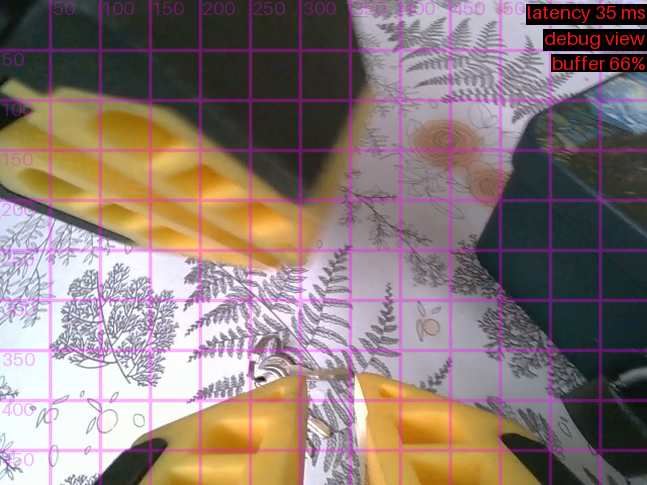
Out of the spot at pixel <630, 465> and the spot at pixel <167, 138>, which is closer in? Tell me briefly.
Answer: The spot at pixel <167, 138> is nearer the lens.
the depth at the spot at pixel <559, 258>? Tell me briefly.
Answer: Its depth is about 5.5 in.
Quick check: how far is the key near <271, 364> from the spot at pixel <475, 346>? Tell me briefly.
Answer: Looks like 3.5 in.
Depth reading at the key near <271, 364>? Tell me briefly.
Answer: Looks like 6.8 in.
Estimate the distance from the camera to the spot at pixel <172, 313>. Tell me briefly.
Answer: I'd say 7.4 in.
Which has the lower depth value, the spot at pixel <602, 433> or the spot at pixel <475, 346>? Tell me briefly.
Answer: The spot at pixel <602, 433> is closest.
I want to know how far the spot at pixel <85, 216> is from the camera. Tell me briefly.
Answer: The camera is 2.9 in from the spot at pixel <85, 216>.
